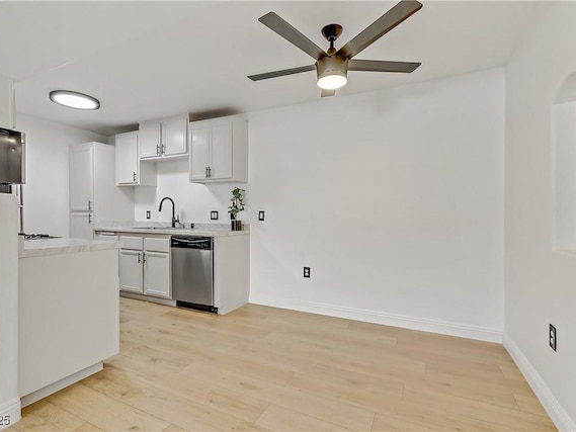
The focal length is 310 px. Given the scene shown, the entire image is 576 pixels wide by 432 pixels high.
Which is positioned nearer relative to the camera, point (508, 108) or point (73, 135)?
point (508, 108)

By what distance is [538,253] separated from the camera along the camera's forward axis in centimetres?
196

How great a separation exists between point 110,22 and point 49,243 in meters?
1.41

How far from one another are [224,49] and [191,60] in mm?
342

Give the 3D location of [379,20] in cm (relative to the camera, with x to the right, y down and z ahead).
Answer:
(46, -99, 157)

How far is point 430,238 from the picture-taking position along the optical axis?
9.69 ft

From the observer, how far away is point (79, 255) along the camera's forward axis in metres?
1.87

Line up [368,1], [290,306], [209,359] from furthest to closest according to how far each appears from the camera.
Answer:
[290,306] → [209,359] → [368,1]

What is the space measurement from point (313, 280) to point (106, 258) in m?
2.12

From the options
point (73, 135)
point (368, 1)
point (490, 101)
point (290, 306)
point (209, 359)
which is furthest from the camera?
point (73, 135)

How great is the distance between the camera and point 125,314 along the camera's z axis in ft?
10.7

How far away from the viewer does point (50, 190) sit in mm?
4124

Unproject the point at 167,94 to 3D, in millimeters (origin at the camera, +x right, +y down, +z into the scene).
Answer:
(-1286, -1293, 3225)

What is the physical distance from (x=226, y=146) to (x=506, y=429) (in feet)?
10.9

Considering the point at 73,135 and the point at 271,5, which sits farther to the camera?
the point at 73,135

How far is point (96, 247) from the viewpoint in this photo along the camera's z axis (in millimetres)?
1958

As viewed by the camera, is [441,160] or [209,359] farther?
[441,160]

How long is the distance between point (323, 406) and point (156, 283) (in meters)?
2.59

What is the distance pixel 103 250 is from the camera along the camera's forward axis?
6.61 feet

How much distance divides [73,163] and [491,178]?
201 inches

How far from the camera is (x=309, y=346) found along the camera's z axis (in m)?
2.57

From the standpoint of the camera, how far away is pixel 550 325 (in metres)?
1.78

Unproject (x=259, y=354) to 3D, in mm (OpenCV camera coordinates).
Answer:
(-225, 1084, 2395)
